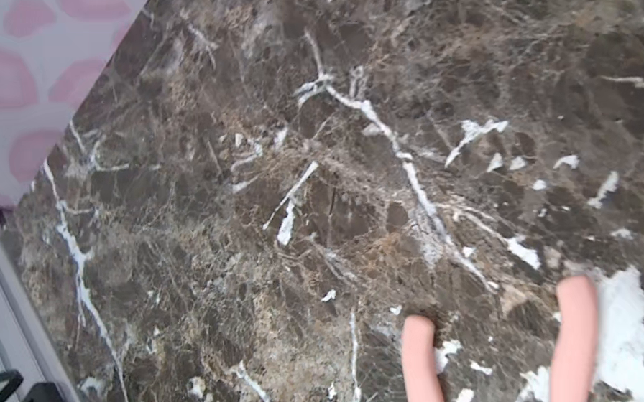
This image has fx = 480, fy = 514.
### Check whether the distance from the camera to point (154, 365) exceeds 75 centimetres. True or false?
False

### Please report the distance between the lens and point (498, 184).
25.4 centimetres

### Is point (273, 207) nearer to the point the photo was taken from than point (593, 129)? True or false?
False

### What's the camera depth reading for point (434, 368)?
24.6 centimetres

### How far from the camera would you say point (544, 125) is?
24.5 centimetres

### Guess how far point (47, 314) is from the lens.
46.8 centimetres

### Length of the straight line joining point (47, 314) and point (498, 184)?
39.0 centimetres

